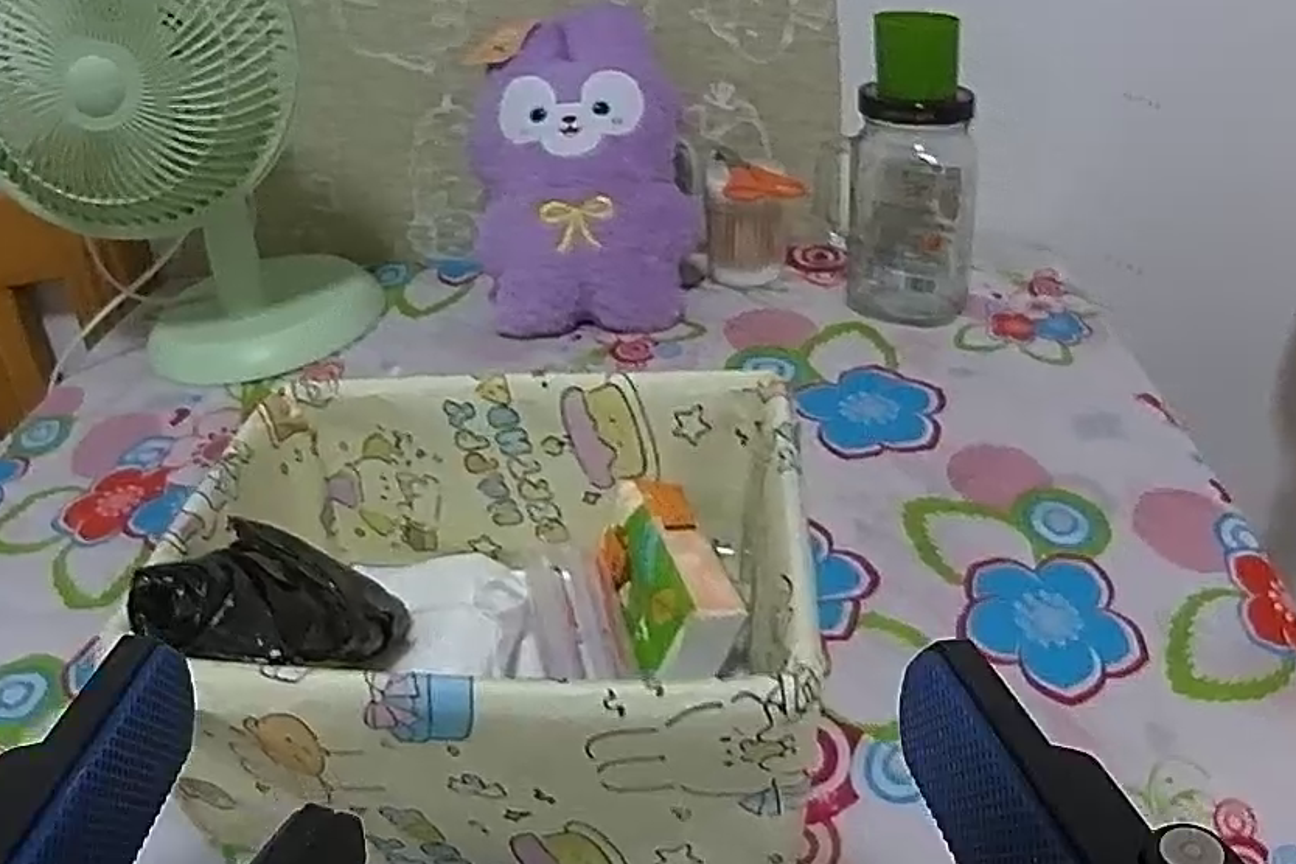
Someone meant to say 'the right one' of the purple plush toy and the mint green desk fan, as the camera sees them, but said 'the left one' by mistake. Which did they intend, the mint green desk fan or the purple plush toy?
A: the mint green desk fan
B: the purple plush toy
B

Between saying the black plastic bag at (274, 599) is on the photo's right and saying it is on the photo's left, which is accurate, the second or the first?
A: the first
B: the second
B

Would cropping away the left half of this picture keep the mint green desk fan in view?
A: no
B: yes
A

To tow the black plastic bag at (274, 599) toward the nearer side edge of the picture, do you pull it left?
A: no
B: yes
B

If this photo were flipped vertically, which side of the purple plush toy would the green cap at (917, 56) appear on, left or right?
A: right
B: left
A

